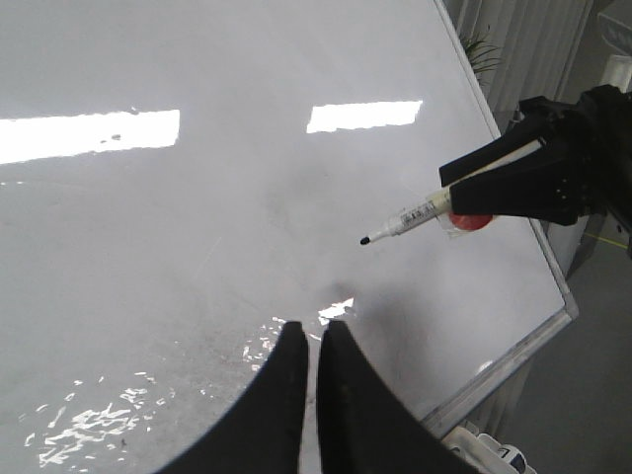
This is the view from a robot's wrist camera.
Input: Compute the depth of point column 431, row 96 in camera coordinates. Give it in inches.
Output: 21.8in
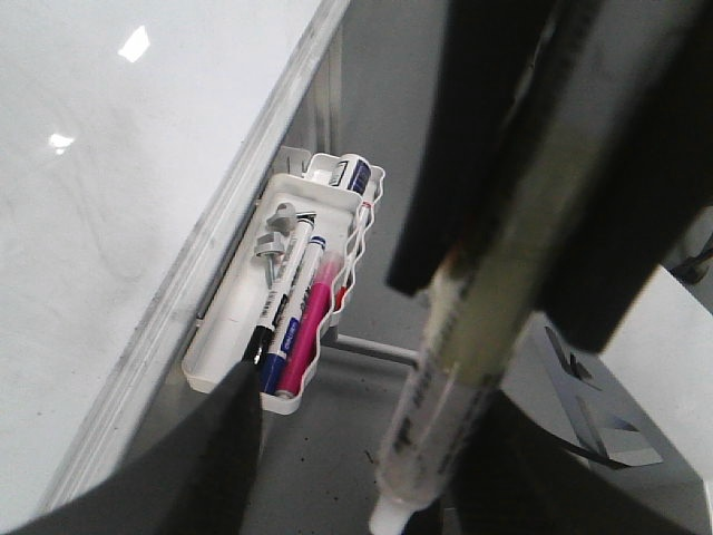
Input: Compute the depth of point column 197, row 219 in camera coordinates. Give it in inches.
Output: 10.6in
